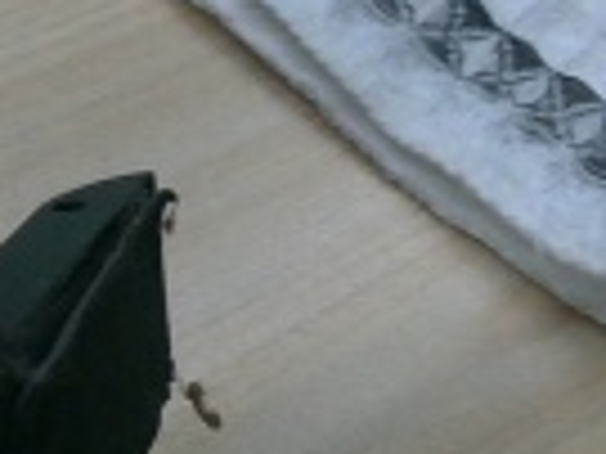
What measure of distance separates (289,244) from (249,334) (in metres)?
0.01

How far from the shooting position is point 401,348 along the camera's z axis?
0.427 feet

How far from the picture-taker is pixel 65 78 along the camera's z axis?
5.71 inches

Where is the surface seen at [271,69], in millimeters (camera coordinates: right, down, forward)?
(-4, -24, 148)

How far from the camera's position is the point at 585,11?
0.496ft

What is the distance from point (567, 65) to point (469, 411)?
0.184 ft

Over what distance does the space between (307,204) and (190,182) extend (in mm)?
17

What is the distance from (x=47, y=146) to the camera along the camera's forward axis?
5.51 inches

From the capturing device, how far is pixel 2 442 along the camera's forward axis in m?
0.07

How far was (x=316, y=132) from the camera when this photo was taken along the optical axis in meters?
0.14

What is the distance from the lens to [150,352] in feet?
0.31

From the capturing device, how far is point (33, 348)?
72 mm

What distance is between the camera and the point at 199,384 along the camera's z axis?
0.416 ft

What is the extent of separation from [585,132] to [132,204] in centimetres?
7.7

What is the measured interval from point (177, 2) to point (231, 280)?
0.05 meters

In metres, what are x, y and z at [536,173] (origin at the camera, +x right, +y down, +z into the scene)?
(0.034, -0.008, 0.137)

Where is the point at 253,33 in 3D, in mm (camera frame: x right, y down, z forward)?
(-7, -29, 149)
